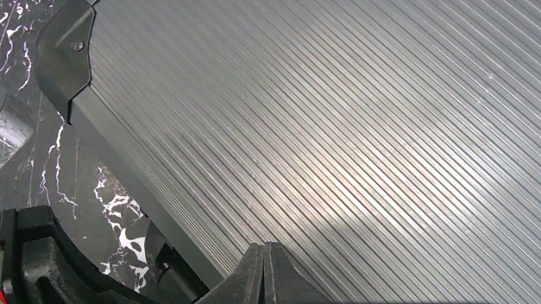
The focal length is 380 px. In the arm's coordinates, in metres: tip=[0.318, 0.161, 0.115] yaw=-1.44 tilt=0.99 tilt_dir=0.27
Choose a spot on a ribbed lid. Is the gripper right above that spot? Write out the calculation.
Ribbed lid: at (420, 164)
Going straight down, the gripper lands at: (267, 249)
Offset right in the image: about 0.062 m
Offset up in the image: about 0.033 m
Image right, in the arm's axes = (cos(yaw), sin(yaw)) = (cos(-1.44), sin(-1.44)) = (0.130, -0.991)
Image up, in the arm's axes = (-sin(yaw), cos(yaw)) = (0.991, 0.130)
Move = offset right * image right + offset up * image up = 0.062 * (0.130, -0.991) + 0.033 * (0.991, 0.130) = (0.041, -0.057) m
New position = tip + move = (0.318, 0.161) + (0.041, -0.057) = (0.359, 0.104) m
Length of the move = sqrt(0.041^2 + (-0.057)^2) = 0.070 m
Lined up (within 0.02 m)? 0.070 >= 0.02, so no
